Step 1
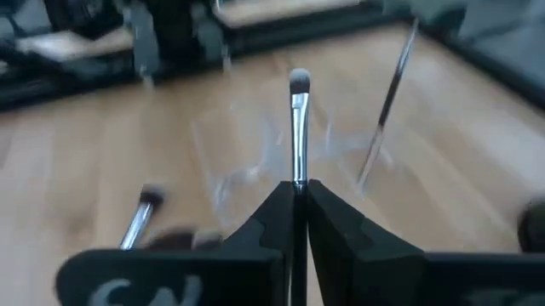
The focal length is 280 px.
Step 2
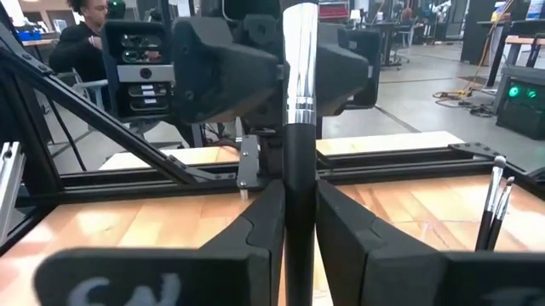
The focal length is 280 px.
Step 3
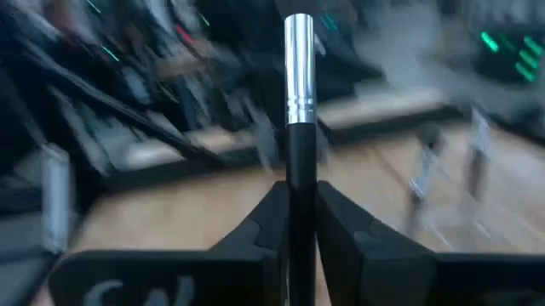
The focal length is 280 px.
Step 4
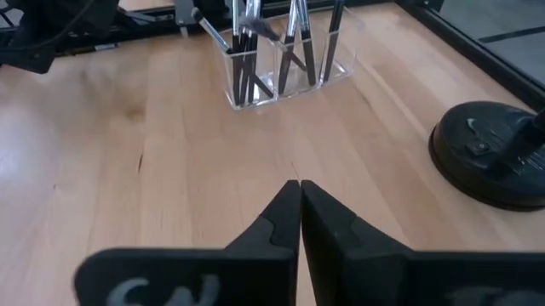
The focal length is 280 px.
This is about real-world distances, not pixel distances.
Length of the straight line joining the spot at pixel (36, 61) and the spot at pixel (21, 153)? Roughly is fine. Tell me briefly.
Best guess: 112 millimeters.

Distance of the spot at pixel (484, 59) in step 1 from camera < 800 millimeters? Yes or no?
Yes.

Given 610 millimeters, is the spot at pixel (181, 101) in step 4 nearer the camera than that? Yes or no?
Yes.

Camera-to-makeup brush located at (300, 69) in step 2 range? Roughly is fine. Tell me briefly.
Depth: 102 millimeters.

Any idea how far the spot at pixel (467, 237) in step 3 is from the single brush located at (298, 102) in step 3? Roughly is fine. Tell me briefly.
It's about 318 millimeters.

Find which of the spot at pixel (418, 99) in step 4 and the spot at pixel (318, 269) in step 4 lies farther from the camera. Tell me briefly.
My answer is the spot at pixel (418, 99) in step 4.

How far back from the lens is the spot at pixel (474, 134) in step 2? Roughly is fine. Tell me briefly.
Somewhere near 2599 millimeters.

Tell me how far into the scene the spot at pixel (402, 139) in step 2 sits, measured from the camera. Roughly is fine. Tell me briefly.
I'd estimate 601 millimeters.

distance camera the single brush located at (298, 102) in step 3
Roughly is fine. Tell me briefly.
The depth is 100 millimeters.

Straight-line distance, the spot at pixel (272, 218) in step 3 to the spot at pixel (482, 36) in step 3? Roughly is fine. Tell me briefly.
roughly 3572 millimeters

